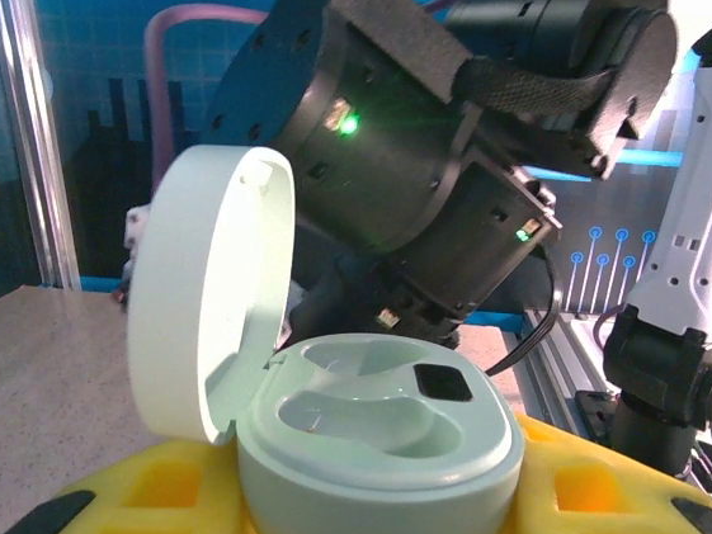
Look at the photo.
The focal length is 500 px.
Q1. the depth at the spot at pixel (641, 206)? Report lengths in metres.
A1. 0.656 metres

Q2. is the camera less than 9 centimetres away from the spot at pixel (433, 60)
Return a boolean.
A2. False

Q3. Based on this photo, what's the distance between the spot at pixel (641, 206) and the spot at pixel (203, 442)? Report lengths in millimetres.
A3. 729 millimetres

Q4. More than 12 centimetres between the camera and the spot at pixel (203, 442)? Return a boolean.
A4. False

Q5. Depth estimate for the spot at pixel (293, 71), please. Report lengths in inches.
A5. 4.9 inches

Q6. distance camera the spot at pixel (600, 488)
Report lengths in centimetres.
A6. 6.6 centimetres

